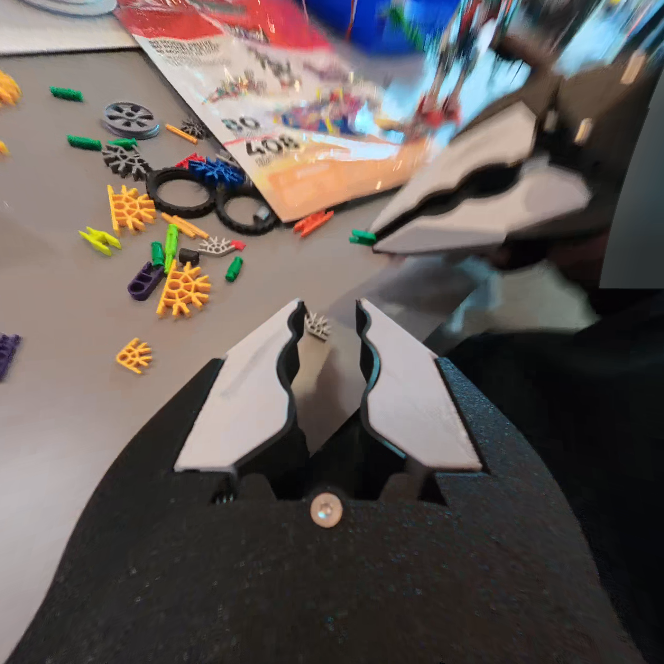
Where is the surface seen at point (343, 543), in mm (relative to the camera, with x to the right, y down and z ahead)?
(2, 36, 47)

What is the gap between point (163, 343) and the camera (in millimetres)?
150

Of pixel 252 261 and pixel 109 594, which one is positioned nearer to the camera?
pixel 109 594

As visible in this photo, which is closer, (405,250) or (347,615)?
(347,615)

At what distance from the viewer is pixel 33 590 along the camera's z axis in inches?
3.96

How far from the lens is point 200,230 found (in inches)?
7.26

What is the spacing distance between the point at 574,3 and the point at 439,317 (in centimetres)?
171.0

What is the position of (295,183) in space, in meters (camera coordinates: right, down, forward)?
(-0.029, -0.117, 0.220)

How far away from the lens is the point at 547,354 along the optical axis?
0.679ft

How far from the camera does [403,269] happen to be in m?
0.23

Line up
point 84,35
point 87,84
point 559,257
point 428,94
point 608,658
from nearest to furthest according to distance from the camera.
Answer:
point 608,658
point 559,257
point 87,84
point 84,35
point 428,94

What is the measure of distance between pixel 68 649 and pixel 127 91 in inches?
13.23

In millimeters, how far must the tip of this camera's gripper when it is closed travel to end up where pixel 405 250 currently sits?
48

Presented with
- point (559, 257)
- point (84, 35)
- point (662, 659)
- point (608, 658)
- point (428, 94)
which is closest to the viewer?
point (608, 658)

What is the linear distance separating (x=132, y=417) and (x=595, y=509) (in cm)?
22.1

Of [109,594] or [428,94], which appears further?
[428,94]

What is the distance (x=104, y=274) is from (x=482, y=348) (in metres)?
0.27

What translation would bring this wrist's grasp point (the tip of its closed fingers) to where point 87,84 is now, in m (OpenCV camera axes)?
(-0.193, -0.180, 0.069)

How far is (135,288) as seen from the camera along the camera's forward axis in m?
0.16

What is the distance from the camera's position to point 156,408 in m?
0.14

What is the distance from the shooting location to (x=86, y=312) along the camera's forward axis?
14.7cm

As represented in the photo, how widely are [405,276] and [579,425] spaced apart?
14.3 centimetres

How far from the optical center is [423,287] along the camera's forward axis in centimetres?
22.5

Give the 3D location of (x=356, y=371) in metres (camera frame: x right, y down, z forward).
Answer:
(0.015, 0.025, 0.175)

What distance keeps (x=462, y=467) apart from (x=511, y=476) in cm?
1.0

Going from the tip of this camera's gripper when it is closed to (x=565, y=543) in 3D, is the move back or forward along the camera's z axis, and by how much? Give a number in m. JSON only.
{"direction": "back", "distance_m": 0.101}

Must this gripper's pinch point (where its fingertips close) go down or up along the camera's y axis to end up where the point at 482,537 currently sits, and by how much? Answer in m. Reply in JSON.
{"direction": "down", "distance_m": 0.051}
